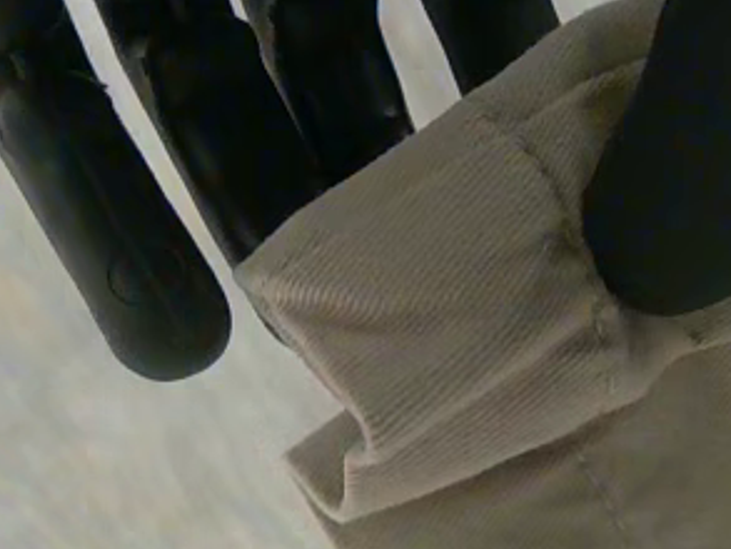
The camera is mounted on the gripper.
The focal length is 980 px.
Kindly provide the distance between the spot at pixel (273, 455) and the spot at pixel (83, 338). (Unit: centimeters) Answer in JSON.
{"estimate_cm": 15.0}
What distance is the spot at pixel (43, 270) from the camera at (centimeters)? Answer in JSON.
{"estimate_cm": 66.7}
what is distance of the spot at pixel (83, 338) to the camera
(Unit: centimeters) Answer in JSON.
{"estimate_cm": 66.8}
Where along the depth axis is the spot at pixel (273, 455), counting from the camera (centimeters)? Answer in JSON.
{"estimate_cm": 67.8}
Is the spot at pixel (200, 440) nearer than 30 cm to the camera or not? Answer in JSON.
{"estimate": false}
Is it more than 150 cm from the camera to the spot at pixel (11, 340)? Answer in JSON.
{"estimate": false}
